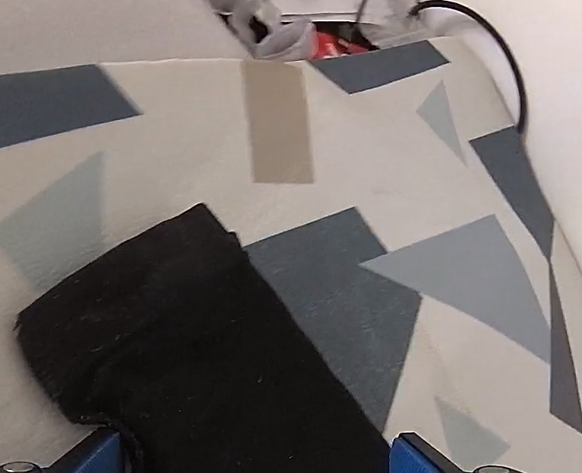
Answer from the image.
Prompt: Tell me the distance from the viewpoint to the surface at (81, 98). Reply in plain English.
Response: It's roughly 19.6cm from the lens.

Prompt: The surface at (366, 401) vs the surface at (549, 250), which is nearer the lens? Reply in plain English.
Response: Going with the surface at (366, 401).

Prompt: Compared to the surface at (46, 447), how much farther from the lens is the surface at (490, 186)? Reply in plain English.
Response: By about 27.0cm.

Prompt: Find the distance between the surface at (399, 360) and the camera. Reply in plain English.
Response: 25.4cm from the camera.

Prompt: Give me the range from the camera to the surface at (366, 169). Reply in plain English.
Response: It's roughly 31.7cm from the lens.

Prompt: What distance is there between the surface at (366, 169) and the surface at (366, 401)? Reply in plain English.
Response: Looks like 13.8cm.

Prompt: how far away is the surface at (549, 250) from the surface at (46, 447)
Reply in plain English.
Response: approx 40.7cm

